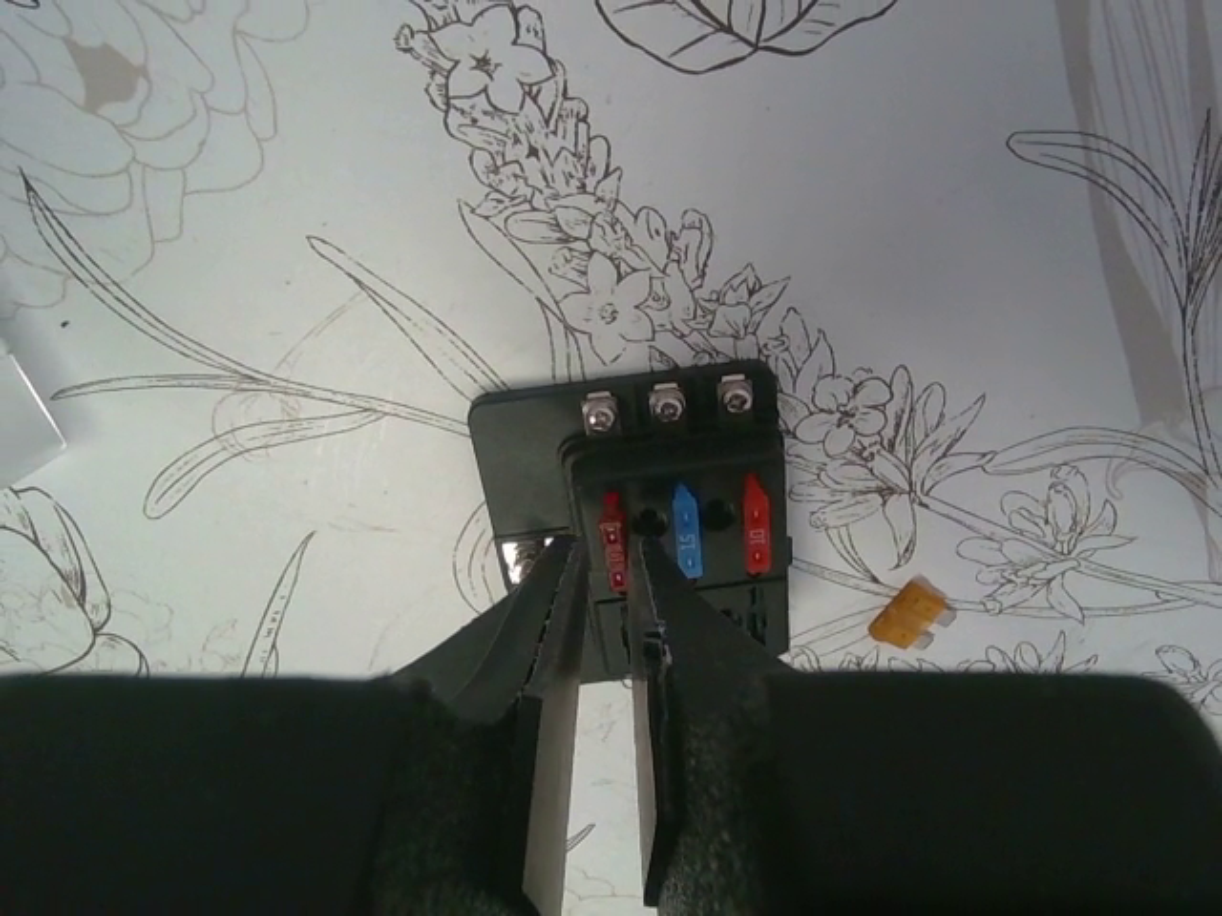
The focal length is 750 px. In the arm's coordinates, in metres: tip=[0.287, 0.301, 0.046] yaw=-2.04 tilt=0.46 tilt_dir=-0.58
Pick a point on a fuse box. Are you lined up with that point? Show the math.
Fuse box: at (659, 478)
Spot straight below the gripper: (586, 510)
Offset right in the picture ≈ 0.016 m
Offset up in the picture ≈ 0.007 m
Picture right, in the arm's axes = (cos(yaw), sin(yaw)) = (cos(-2.04), sin(-2.04)) = (-0.452, -0.892)
Picture up, in the arm's axes = (-sin(yaw), cos(yaw)) = (0.892, -0.452)
Move = offset right · picture right + offset up · picture up = 0.016 · (-0.452, -0.892) + 0.007 · (0.892, -0.452) = (-0.001, -0.017) m
Goal = tip + move = (0.287, 0.301) + (-0.001, -0.017) = (0.286, 0.284) m
Distance to move = √((-0.001)² + (-0.017)²) = 0.017 m
Lined up (within 0.02 m)? 0.017 < 0.02, so yes
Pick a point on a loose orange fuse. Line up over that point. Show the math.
Loose orange fuse: at (909, 613)
Spot straight below the gripper: (586, 510)
Offset right in the picture ≈ 0.087 m
Offset up in the picture ≈ -0.042 m
Picture right, in the arm's axes = (cos(yaw), sin(yaw)) = (cos(-2.04), sin(-2.04)) = (-0.452, -0.892)
Picture up, in the arm's axes = (-sin(yaw), cos(yaw)) = (0.892, -0.452)
Move = offset right · picture right + offset up · picture up = 0.087 · (-0.452, -0.892) + (-0.042) · (0.892, -0.452) = (-0.077, -0.059) m
Goal = tip + move = (0.287, 0.301) + (-0.077, -0.059) = (0.210, 0.242) m
Distance to move = √((-0.077)² + (-0.059)²) = 0.097 m
Lined up before moving (within 0.02 m)? 0.097 ≥ 0.02, so no
